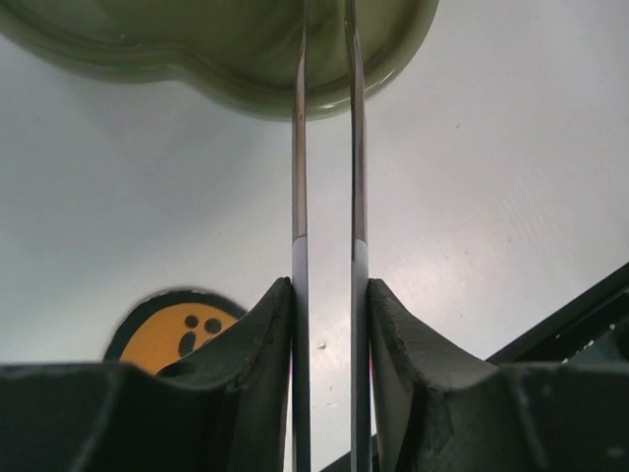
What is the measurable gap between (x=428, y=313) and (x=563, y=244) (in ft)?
0.327

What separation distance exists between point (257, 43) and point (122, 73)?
69mm

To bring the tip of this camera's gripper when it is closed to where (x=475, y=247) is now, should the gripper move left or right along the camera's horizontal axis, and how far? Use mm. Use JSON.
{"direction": "right", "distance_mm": 94}

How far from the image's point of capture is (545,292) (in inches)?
10.51

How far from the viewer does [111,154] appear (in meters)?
0.231

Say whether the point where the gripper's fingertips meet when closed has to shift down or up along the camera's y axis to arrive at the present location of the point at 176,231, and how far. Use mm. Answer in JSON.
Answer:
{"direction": "up", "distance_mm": 21}

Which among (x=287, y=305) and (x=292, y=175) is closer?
(x=287, y=305)

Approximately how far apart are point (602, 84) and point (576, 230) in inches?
3.63

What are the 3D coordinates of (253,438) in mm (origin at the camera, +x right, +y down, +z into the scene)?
(-9, 31, 65)

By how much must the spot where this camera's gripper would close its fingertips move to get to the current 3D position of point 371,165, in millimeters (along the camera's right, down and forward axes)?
(27, -59, 95)

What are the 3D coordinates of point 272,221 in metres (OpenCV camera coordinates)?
(-0.023, -0.008, 0.244)

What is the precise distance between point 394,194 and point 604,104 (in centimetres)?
14.6

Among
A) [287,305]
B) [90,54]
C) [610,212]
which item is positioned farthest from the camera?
[610,212]

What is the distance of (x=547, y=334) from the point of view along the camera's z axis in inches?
10.81

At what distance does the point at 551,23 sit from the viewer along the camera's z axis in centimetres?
24.3

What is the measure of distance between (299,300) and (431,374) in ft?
0.222

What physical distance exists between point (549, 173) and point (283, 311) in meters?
0.221

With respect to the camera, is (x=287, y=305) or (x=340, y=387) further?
(x=340, y=387)

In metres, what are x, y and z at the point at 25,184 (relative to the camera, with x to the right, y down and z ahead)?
(-0.152, -0.027, 0.229)

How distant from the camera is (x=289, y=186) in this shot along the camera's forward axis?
24.2cm

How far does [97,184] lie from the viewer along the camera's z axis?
0.761 feet

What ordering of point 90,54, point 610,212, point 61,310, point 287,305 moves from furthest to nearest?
point 610,212 → point 61,310 → point 90,54 → point 287,305

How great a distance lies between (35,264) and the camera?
0.769 feet

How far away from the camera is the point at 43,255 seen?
0.768ft

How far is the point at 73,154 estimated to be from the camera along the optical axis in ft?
0.750

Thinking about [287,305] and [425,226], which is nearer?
[287,305]

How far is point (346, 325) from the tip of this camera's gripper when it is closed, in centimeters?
11.4
